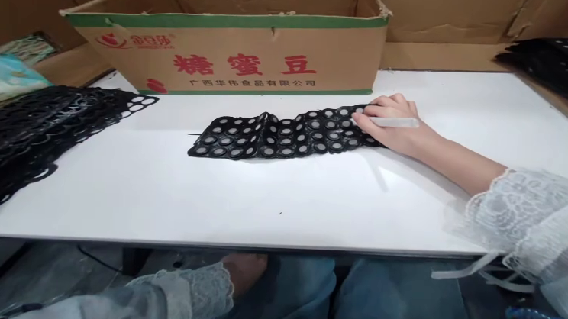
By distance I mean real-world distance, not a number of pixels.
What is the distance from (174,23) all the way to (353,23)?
22.6 centimetres

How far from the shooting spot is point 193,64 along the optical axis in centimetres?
35.9

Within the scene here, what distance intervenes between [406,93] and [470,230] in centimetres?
29.2

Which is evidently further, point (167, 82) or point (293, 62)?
point (167, 82)

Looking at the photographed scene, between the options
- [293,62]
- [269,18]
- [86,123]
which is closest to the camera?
[269,18]

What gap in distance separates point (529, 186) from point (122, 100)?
0.564 meters

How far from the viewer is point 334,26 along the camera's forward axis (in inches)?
10.02

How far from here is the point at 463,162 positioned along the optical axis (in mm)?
221

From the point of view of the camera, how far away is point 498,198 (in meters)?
0.190

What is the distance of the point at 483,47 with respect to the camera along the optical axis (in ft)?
1.449

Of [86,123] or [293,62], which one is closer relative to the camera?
[293,62]

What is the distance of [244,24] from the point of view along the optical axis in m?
0.276

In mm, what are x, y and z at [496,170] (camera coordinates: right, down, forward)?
(208, 16, 211)

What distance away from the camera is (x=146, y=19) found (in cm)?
29.6

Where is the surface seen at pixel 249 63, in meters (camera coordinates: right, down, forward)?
(-0.052, -0.187, 0.337)

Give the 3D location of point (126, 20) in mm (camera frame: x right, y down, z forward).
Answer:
(-199, -235, 304)

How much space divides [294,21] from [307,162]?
0.232 meters

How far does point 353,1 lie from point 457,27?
0.265m

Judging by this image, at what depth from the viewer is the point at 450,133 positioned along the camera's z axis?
0.293m

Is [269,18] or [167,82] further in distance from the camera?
[167,82]

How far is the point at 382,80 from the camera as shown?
16.03 inches

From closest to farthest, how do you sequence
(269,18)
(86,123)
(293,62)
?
(269,18) < (293,62) < (86,123)

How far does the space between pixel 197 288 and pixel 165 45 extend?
0.413 m
